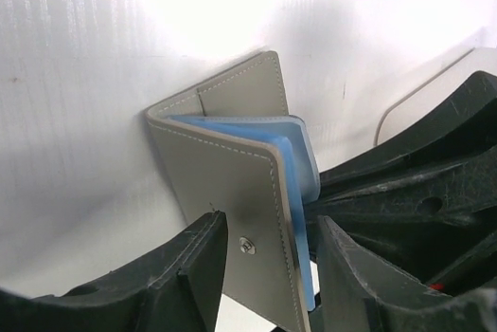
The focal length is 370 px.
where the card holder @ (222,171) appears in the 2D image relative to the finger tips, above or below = above
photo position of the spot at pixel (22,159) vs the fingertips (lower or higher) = higher
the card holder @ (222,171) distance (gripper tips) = 1 in
